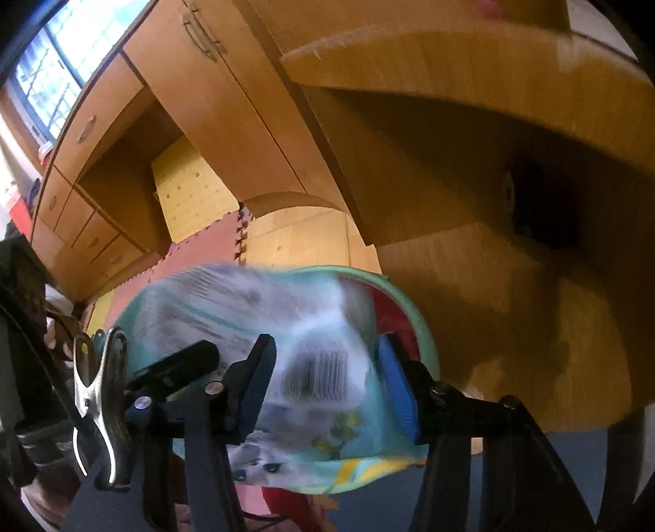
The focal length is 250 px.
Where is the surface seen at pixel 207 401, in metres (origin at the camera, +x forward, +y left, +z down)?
(0.067, 0.039, 0.040)

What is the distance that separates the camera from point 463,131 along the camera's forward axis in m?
0.24

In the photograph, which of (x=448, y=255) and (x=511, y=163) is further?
(x=448, y=255)

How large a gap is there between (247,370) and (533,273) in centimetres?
38.9

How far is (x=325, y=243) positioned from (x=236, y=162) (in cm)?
33.9

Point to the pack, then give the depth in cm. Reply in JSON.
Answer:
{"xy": [246, 303], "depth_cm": 15.7}

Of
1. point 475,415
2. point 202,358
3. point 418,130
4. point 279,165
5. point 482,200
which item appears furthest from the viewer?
point 279,165

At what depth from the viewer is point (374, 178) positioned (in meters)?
0.31

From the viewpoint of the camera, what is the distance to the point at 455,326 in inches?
11.98

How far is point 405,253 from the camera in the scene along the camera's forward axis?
39.5 centimetres

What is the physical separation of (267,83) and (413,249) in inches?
15.67

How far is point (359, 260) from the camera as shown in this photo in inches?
22.93

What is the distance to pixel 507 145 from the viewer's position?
0.24 meters

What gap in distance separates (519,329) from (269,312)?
31.3 centimetres

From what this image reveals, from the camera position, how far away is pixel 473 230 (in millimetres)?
360

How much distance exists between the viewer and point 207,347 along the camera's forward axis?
0.12m

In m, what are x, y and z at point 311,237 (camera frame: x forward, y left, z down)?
(0.687, 0.044, -0.103)

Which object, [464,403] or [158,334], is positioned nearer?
[464,403]
